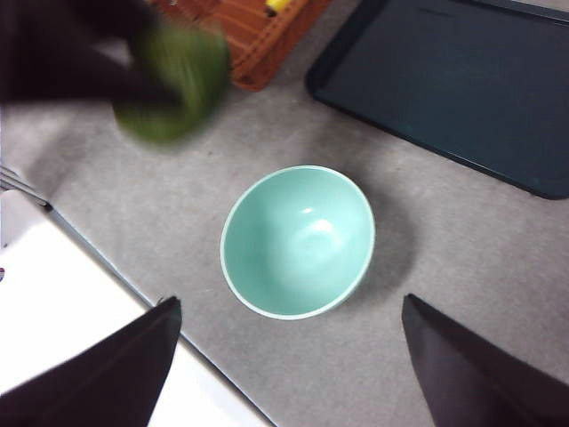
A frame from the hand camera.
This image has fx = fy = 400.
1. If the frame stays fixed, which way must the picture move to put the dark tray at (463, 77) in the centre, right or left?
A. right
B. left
B. left
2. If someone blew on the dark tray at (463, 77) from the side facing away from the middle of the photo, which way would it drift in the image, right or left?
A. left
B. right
A. left
